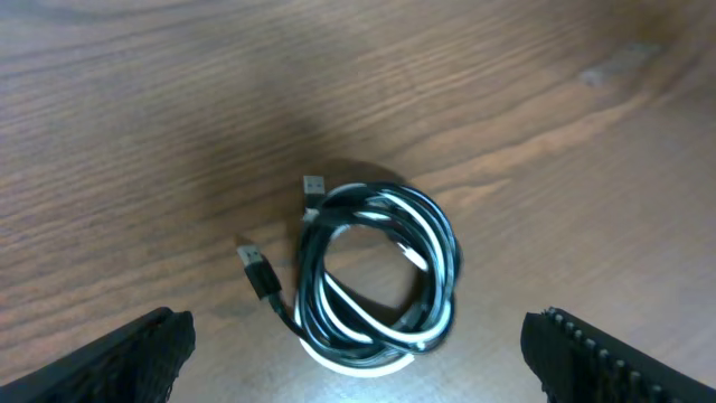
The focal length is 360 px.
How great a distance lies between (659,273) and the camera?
0.248 m

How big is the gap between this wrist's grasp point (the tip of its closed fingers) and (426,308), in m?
0.122

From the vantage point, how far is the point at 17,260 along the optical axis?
0.202 metres

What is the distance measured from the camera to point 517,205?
0.811 ft

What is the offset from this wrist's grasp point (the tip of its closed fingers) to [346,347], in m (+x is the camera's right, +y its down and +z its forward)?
(-0.007, 0.047, 0.105)

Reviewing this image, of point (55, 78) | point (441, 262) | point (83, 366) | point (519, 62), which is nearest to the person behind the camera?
point (83, 366)

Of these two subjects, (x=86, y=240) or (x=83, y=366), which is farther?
(x=86, y=240)

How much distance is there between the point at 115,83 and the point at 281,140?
0.113 metres

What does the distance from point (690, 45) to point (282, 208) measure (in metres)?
0.358

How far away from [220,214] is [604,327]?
0.256 meters

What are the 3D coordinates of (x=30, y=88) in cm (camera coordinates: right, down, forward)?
(-20.7, -7.1, 22.6)

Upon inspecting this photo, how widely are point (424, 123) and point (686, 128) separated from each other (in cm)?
21.1

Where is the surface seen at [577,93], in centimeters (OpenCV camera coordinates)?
(16.6, -8.3, 27.5)

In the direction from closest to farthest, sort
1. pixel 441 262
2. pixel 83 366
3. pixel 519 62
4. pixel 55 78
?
pixel 83 366 → pixel 441 262 → pixel 55 78 → pixel 519 62

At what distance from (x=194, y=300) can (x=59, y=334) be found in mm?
71

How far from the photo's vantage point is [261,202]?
0.227 metres

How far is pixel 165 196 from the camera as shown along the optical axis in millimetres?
220

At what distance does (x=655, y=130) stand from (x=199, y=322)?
1.141 feet

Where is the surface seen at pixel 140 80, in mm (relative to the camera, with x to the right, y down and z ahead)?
(-144, -80, 236)

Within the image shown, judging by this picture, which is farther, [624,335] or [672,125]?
[672,125]

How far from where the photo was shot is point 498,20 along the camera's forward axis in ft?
0.925

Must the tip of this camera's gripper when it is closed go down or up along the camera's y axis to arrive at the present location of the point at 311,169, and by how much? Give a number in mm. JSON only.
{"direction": "up", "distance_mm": 55}

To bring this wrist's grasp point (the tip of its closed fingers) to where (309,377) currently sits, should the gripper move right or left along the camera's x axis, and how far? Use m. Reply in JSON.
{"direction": "left", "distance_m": 0.028}

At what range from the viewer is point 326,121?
24.5 cm

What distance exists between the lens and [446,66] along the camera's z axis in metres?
0.266

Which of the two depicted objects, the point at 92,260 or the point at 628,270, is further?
the point at 628,270

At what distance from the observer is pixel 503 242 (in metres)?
0.240
